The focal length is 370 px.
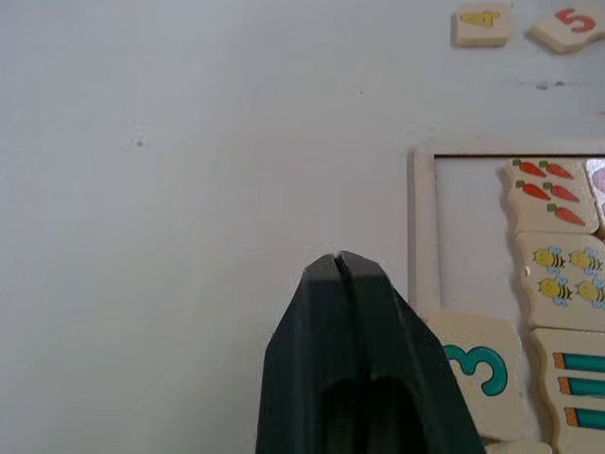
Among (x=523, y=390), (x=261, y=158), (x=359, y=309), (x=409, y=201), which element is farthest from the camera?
(x=261, y=158)

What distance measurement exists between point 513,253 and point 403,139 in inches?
2.91

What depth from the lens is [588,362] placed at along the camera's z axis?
11.4 centimetres

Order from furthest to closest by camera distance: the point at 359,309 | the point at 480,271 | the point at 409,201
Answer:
1. the point at 409,201
2. the point at 480,271
3. the point at 359,309

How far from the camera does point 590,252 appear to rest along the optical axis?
13.2 cm

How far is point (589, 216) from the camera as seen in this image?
0.456 feet

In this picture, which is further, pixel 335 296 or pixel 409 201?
pixel 409 201

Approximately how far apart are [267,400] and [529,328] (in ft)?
0.334

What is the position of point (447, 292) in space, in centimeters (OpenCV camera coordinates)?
(5.2, 2.4, 13.5)

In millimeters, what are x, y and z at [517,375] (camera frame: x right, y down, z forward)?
(67, 47, 116)

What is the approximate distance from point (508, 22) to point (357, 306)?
0.742 ft

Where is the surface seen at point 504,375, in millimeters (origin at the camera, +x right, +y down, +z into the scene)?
(63, 47, 116)

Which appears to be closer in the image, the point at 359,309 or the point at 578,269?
the point at 359,309

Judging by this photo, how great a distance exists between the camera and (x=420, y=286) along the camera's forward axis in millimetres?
138

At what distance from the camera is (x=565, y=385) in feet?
0.365

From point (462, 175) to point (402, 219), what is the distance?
0.116 feet

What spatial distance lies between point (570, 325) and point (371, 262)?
0.082 meters

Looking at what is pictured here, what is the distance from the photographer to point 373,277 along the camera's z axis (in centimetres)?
7.9

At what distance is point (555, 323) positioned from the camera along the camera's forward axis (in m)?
0.121

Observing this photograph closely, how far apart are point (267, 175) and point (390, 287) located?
0.381 feet

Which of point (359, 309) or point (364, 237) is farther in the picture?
point (364, 237)

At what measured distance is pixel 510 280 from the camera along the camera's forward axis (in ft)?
0.435

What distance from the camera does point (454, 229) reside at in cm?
14.9
